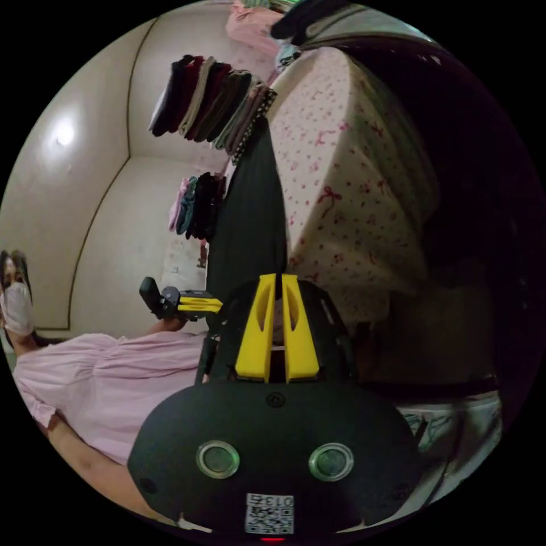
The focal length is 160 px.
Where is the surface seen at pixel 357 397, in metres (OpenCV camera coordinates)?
(0.031, 0.043, 0.042)

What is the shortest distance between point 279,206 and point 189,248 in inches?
100.93

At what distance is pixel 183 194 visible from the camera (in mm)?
755

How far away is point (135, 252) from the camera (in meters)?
1.895

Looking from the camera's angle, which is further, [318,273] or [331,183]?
[318,273]

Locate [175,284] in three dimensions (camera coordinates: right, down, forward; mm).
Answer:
(-1435, 106, 2114)

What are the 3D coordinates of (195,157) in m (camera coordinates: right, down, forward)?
(-1.671, -2.616, 2.685)

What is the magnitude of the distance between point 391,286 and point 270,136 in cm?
46.5

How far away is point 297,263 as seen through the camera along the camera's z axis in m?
0.188

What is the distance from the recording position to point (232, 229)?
476mm

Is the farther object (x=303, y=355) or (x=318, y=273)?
(x=318, y=273)

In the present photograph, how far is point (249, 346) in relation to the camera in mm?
69

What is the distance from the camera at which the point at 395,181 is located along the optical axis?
7.54 inches

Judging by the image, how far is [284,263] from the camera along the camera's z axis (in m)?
0.192

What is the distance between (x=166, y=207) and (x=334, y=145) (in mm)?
3160

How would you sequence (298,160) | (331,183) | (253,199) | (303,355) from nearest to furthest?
(303,355), (331,183), (298,160), (253,199)

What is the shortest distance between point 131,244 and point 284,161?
2804 millimetres

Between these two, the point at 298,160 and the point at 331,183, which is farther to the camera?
the point at 298,160

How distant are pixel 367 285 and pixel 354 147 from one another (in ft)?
0.748

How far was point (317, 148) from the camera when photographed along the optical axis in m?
0.151

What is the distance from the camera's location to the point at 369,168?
145 millimetres

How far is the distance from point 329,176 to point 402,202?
0.607 feet

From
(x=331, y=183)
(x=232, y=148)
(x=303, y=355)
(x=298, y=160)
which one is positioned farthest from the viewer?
(x=232, y=148)
